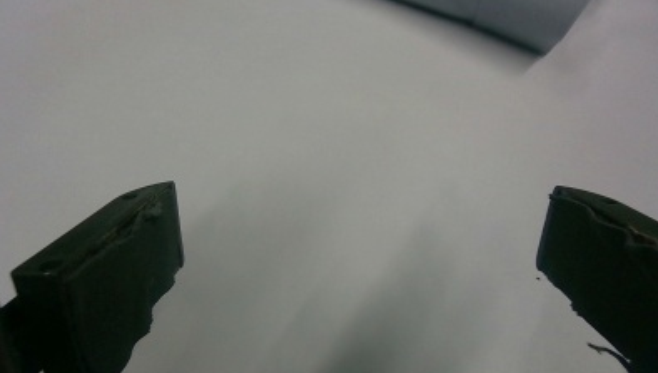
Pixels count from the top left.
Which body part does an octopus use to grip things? An octopus grips things with the suckers on its arms.
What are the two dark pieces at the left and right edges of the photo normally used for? Gripping and holding objects
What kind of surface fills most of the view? It is a plain, smooth, whitish surface.
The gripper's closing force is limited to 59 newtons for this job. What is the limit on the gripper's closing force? 59 newtons
Hey, which is nearer the camera, point 420,203 or the spot seen at 508,5? point 420,203
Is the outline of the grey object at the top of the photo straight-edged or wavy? Straight-edged
